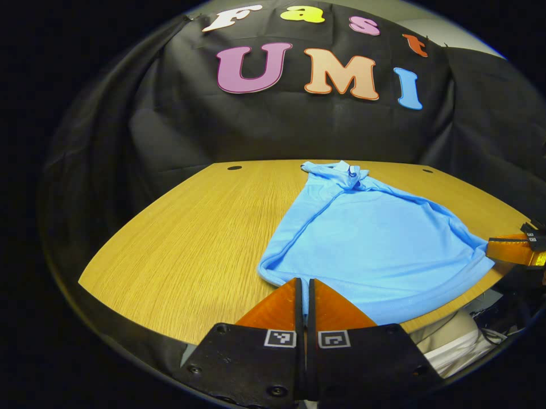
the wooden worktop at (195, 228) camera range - 28.4 centimetres
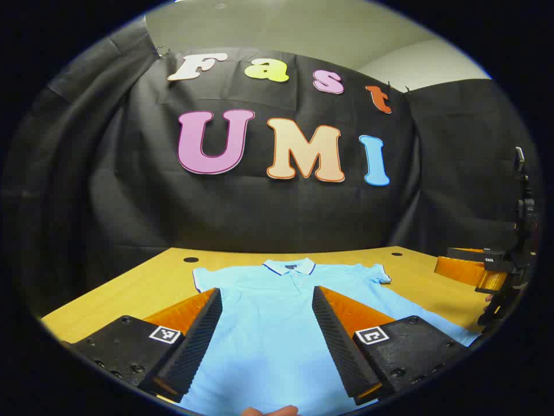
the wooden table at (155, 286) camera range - 31.3 centimetres
